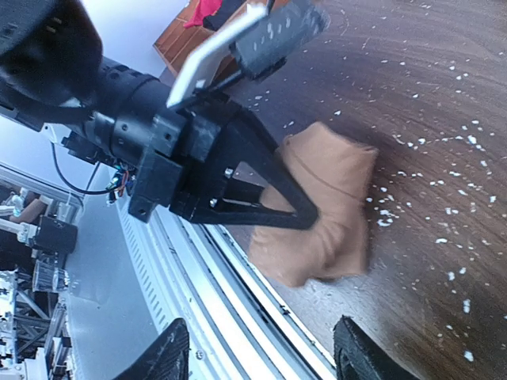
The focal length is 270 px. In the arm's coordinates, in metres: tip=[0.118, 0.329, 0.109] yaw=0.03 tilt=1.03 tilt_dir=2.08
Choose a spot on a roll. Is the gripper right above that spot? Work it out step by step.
Roll: at (333, 198)
Spot straight below the gripper: (351, 316)
Error right in the image ≈ 0.015 m (as if seen from straight overhead; perspective puts the point's pixel left of the landing spot)
Error up in the image ≈ 0.069 m
Image right, in the arm's axes = (cos(yaw), sin(yaw)) = (cos(0.03), sin(0.03)) = (1.000, 0.030)
Image up, in the arm's axes = (-sin(yaw), cos(yaw)) = (-0.030, 1.000)
Move = error right · image right + error up · image up = 0.015 · (1.000, 0.030) + 0.069 · (-0.030, 1.000) = (0.013, 0.069) m
Target = tip + move = (0.118, 0.329) + (0.013, 0.069) = (0.131, 0.398) m
Distance to move = √(0.013² + 0.069²) = 0.070 m
Lined up (within 0.02 m)? 0.070 ≥ 0.02, so no
